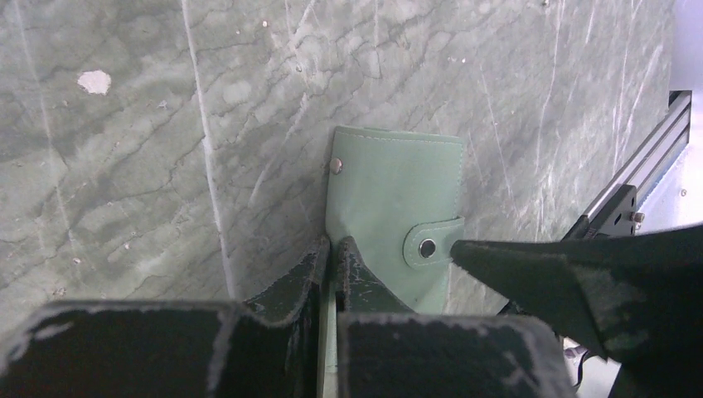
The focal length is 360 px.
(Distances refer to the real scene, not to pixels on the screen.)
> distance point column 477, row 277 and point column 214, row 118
The vector from point column 477, row 277 to point column 214, row 118 has a length of 12.9 cm.
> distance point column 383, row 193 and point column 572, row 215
The vector from point column 383, row 193 to point column 572, row 215 has a length of 22.4 cm.
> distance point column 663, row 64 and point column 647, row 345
The vector from point column 663, row 64 to point column 647, row 345 has a length of 37.3 cm.
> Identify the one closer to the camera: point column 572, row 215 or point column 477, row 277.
Looking at point column 572, row 215 and point column 477, row 277, the camera sits closer to point column 477, row 277.
